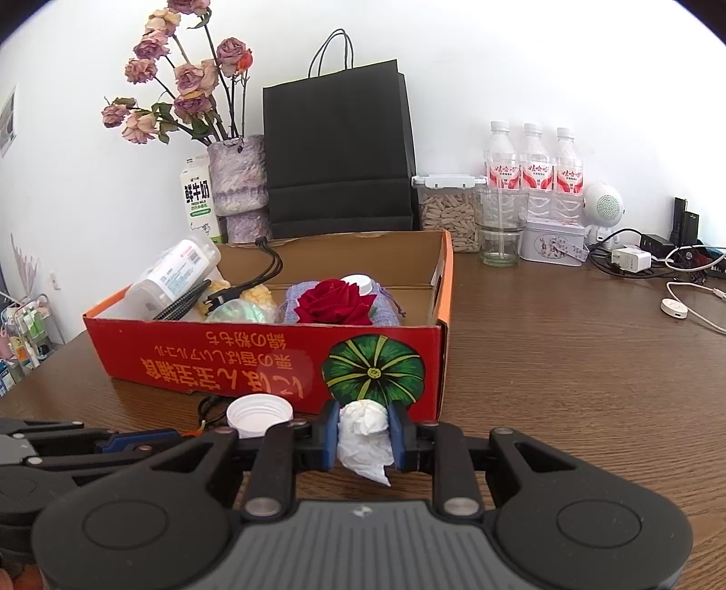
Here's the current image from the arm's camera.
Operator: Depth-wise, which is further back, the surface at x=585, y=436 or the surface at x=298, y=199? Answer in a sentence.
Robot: The surface at x=298, y=199 sits farther back.
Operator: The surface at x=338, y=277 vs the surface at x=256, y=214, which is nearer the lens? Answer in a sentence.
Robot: That would be the surface at x=338, y=277.
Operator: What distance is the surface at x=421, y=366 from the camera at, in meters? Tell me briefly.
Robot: 0.177 m or so.
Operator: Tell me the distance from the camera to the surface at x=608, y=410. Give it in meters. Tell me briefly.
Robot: 0.184 m from the camera.
